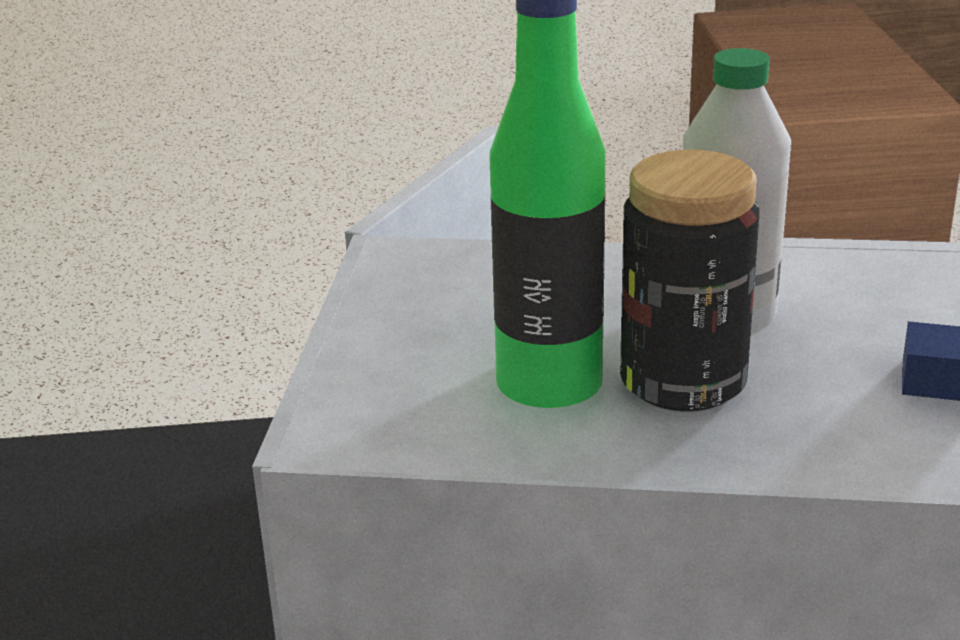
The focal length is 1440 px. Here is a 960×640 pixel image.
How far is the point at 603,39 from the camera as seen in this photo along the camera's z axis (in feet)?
14.89

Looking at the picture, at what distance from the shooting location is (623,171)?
3.67 metres

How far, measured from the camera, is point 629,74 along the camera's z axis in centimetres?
426.4

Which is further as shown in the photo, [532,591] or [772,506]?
[532,591]

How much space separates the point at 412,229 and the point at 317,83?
3.33 m

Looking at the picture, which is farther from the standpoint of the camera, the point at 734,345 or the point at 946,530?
the point at 734,345

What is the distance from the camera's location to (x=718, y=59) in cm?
79.3

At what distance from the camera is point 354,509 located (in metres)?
0.75

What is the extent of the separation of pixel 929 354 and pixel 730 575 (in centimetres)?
16.2

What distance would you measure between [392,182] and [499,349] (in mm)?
2896

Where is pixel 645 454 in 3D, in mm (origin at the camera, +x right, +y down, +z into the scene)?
(86, 70, 746)

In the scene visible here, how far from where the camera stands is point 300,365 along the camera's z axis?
0.83 meters

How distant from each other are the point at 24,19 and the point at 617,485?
4608 millimetres

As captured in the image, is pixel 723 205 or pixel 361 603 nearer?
pixel 723 205

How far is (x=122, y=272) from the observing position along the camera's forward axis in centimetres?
327.4

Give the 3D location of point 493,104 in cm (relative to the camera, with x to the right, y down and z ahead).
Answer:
(3.8, -61.1, 409.1)

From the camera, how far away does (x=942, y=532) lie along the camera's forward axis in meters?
0.71
